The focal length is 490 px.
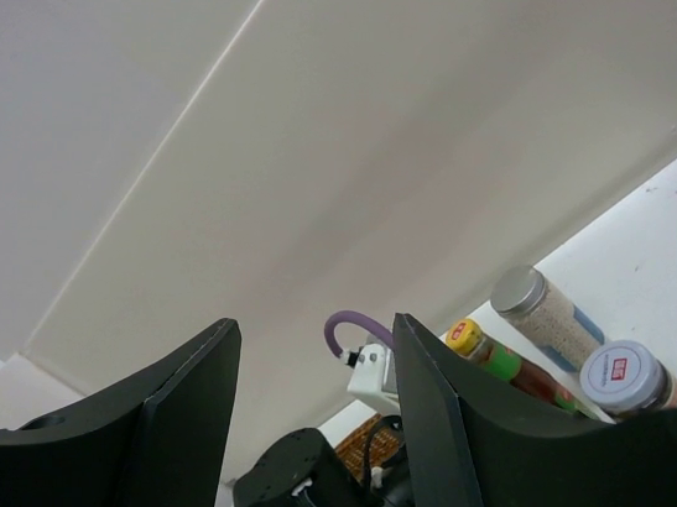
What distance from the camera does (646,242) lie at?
0.60 meters

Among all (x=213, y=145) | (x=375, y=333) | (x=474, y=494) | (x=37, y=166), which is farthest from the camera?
(x=37, y=166)

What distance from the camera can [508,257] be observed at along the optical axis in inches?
30.61

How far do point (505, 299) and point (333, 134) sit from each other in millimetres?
350

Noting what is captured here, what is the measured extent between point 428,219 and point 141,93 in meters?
0.47

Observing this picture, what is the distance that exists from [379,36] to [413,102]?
3.79 inches

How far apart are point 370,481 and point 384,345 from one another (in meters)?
0.09

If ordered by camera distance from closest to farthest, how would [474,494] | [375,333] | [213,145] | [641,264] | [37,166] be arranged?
[474,494] → [375,333] → [641,264] → [213,145] → [37,166]

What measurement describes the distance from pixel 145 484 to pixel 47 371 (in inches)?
43.18

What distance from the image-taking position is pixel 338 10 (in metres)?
0.62

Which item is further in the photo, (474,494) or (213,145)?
(213,145)

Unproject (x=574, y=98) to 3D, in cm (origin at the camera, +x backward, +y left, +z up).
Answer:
(-65.2, -31.4, 20.7)

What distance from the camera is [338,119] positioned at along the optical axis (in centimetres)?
68.8

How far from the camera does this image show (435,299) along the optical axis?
0.83 meters

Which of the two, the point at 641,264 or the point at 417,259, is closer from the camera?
the point at 641,264

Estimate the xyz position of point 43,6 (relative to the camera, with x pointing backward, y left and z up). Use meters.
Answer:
(-0.665, 0.406, 0.341)

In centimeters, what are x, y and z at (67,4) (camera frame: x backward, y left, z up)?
(-66.1, 37.1, 34.2)

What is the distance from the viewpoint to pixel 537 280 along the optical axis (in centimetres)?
46.9

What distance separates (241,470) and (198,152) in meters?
0.74

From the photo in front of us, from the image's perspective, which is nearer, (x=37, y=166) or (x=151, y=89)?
(x=151, y=89)

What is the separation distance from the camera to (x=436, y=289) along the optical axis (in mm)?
821

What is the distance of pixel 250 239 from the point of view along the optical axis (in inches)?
31.26

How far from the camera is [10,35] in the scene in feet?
2.25
